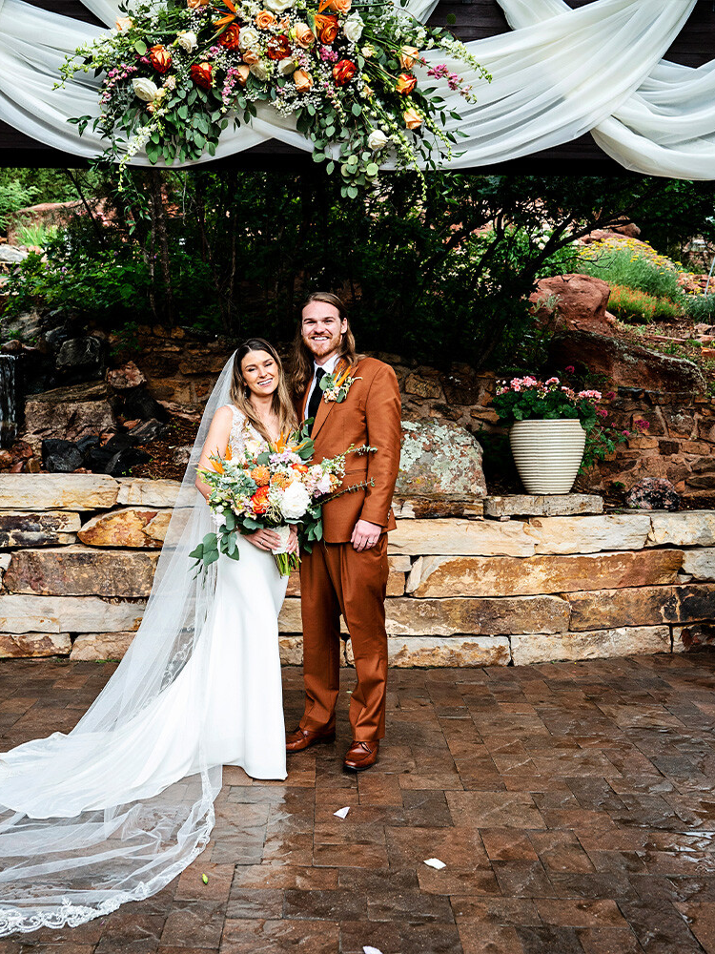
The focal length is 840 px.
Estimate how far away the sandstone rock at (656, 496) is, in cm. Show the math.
Edges: (626, 494), (680, 497)
Actual size ≈ 37.8 cm
Size in the image = √((680 − 626)² + (497 − 494)²) = 54 px
Distance = focal length × actual size / size in the image = 840 × 37.8 / 54 = 588.0 cm
